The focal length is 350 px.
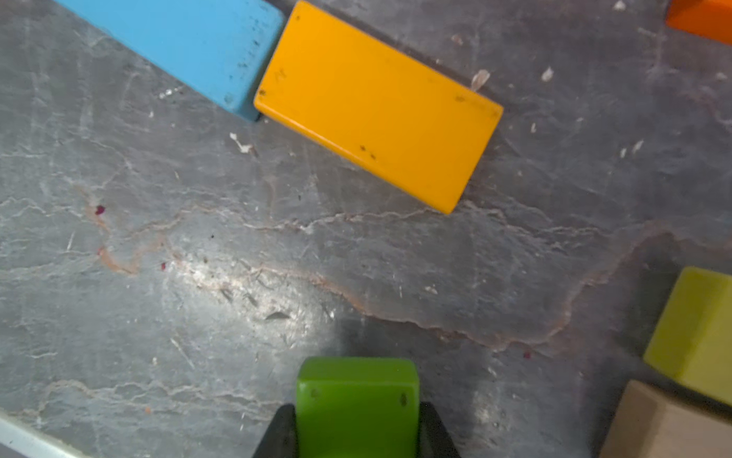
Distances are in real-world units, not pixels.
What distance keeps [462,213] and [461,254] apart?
0.012m

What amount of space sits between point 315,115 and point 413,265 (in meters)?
0.051

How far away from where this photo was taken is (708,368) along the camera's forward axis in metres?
0.090

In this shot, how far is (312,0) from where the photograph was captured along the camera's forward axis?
0.107 metres

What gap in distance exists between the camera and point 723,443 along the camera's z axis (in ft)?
0.301

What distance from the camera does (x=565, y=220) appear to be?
106mm

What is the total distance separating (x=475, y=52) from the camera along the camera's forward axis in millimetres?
105

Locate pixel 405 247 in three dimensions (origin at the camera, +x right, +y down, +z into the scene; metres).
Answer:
(0.012, 0.005, 0.110)

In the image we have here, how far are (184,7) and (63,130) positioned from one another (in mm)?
61

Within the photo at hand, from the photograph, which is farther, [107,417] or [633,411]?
[107,417]

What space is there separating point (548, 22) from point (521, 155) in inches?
1.41

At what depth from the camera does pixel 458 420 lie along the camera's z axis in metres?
0.111

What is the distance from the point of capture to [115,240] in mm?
117

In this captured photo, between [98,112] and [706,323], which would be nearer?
[706,323]

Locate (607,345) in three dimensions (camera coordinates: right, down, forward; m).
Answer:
(0.072, 0.033, 0.107)

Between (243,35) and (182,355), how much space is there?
96 millimetres

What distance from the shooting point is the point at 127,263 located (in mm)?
117

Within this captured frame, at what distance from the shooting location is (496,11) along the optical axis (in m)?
0.104

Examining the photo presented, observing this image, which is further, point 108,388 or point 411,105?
point 108,388

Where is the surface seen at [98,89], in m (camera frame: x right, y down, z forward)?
(-0.088, -0.043, 0.114)

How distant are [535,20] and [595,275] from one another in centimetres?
7.2
